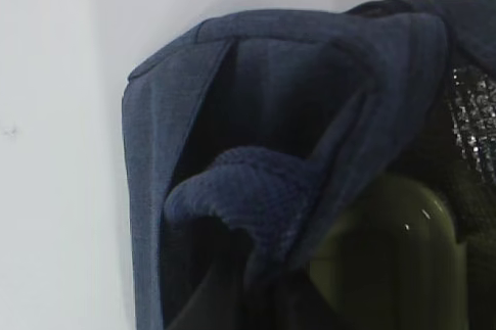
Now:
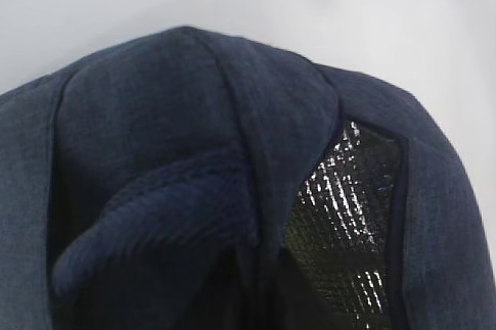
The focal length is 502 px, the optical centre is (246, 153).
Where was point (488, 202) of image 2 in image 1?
out of view
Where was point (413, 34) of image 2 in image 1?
out of view
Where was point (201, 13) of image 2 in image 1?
out of view
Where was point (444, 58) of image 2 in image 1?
out of view
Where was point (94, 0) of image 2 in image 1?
out of view
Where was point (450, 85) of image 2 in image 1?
out of view
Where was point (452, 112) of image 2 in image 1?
out of view
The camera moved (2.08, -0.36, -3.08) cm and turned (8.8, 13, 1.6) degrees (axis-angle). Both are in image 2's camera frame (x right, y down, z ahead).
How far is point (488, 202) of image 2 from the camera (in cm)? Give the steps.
Same point in image 1: out of view, so can't triangulate
Depth by eye: about 46.7 cm
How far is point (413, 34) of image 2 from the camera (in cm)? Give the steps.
Same point in image 1: out of view, so can't triangulate
Depth by eye: about 44.4 cm
